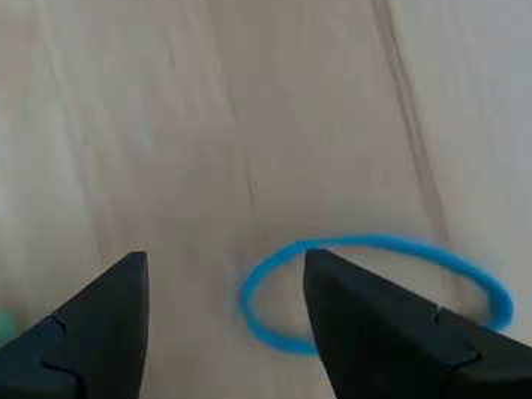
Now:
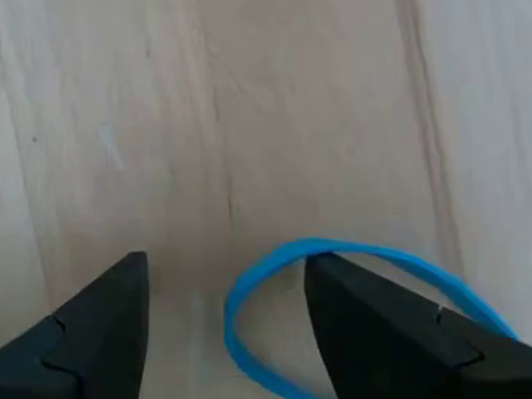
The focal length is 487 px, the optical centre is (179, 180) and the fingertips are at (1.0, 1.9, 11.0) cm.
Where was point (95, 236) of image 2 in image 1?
[139, 215]
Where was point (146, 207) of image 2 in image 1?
[180, 191]
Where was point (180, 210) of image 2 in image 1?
[208, 192]
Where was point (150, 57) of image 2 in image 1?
[175, 68]
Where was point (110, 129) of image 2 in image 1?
[146, 130]
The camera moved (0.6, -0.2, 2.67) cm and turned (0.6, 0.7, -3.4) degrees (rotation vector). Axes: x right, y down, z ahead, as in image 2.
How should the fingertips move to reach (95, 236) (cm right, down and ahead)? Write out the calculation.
In image 1: (139, 215)
Lens distortion: small
With the camera's turn undone = (139, 215) rotated by (-0.6, -0.7, 3.4) degrees = (131, 218)
Parallax in x = 131 − 95 = 36 px
Pixels from centre = 131 − 179 = -48 px
Depth = (focal length × move right − pixels from centre × move ahead) ÷ parallax = (487 × 0.6 − (-48) × 2.67) ÷ 36 = (292.2 − (-128.16)) ÷ 36 = 420.36 ÷ 36 = 11.7 cm
Right of the camera = (x − centre x) × depth ÷ focal length = (95 − 179) × 11.7 ÷ 487 = -2.0 cm
Down from the camera = (y − centre y) × depth ÷ focal length = (236 − 180) × 11.7 ÷ 487 = 1.3 cm
From the fingertips = (right, down, depth) − fingertips = (-2.0, 1.3, 11.7) − (1.0, 1.9, 11.0) = (-3.0, -0.6, 0.7) cm
Would the fingertips close on that exact spot? maybe
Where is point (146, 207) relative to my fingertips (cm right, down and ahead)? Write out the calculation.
In image 1: (180, 191)
Lens distortion: small
With the camera's turn undone = (180, 191) rotated by (-0.6, -0.7, 3.4) degrees = (173, 196)
Parallax in x = 173 − 146 = 27 px
Pixels from centre = 173 − 179 = -6 px
Depth = (focal length × move right − pixels from centre × move ahead) ÷ parallax = (487 × 0.6 − (-6) × 2.67) ÷ 27 = (292.2 − (-16.02)) ÷ 27 = 308.22 ÷ 27 = 11.4 cm
Right of the camera = (x − centre x) × depth ÷ focal length = (146 − 179) × 11.4 ÷ 487 = -0.8 cm
Down from the camera = (y − centre y) × depth ÷ focal length = (207 − 180) × 11.4 ÷ 487 = 0.6 cm
From the fingertips = (right, down, depth) − fingertips = (-0.8, 0.6, 11.4) − (1.0, 1.9, 11.0) = (-1.8, -1.3, 0.4) cm
Would the fingertips close on that exact spot? maybe
